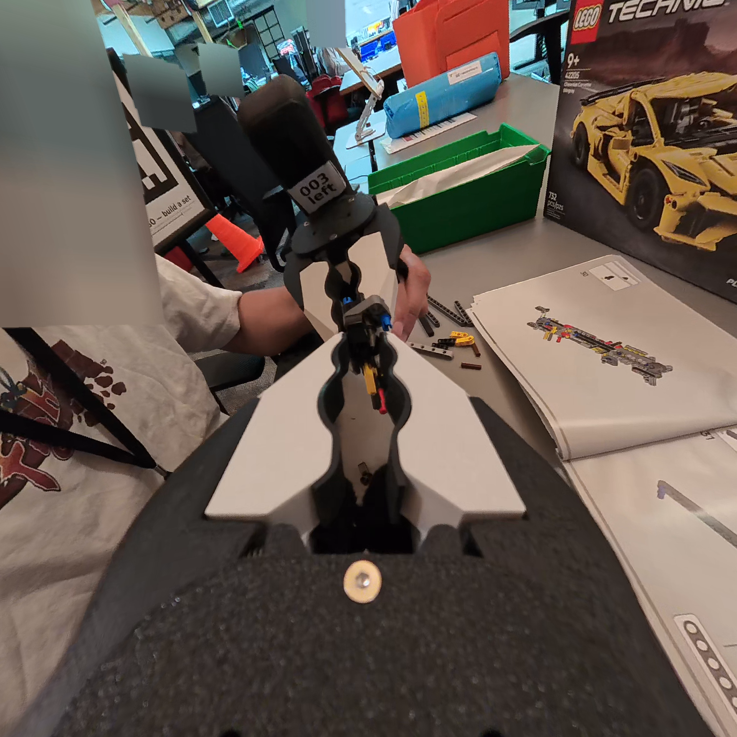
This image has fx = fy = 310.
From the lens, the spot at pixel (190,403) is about 43.0 centimeters away.
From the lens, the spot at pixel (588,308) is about 37.9 centimeters away.
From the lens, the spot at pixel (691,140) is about 30.2 centimeters away.
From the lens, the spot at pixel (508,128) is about 57.3 centimeters away.
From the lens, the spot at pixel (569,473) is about 27.2 centimeters away.
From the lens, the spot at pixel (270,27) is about 461.1 centimeters away.
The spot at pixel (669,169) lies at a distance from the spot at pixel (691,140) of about 2.9 centimeters.
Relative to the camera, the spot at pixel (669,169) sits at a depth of 32.9 centimeters.
